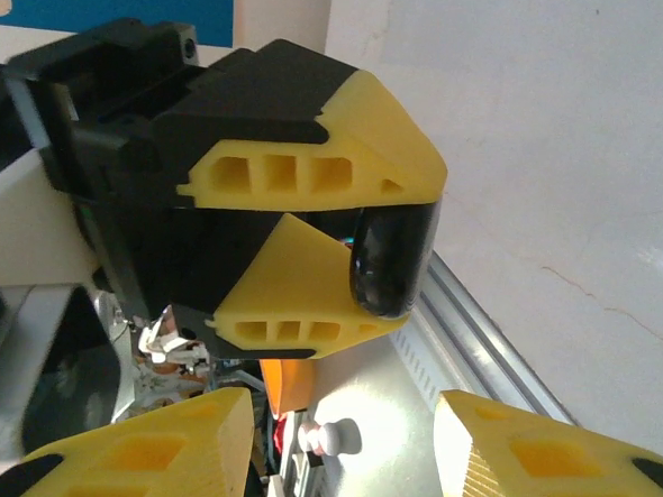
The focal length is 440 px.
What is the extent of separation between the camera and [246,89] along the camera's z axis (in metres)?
0.107

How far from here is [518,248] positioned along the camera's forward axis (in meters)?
0.296

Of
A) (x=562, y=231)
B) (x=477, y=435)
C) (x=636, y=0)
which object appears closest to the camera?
(x=477, y=435)

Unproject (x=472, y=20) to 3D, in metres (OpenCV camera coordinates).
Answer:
(0.107, -0.173, 0.329)

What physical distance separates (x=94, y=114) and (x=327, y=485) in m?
0.788

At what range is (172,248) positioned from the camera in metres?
0.146

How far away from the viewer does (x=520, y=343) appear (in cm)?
29.8

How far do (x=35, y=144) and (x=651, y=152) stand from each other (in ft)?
0.820

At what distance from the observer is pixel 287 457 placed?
0.938m

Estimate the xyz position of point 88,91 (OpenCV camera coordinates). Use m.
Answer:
(-0.060, -0.039, 0.108)

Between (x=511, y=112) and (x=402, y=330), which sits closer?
(x=511, y=112)

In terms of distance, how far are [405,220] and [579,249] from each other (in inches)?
7.25

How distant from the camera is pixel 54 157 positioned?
0.366 ft

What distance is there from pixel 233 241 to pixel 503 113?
0.228 metres

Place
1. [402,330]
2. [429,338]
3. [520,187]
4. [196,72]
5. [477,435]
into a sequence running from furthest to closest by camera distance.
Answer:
1. [402,330]
2. [429,338]
3. [520,187]
4. [196,72]
5. [477,435]

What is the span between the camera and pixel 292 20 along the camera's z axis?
2.227 ft

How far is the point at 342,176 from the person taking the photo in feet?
0.362

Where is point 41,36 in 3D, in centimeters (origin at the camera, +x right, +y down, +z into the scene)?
(-39.5, -28.9, 59.8)

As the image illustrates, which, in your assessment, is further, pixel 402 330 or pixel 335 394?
pixel 335 394

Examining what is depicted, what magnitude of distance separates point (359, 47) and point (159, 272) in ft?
1.565

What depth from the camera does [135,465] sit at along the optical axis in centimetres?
7.0

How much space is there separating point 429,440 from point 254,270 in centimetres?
34.2

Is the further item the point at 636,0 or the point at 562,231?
the point at 562,231
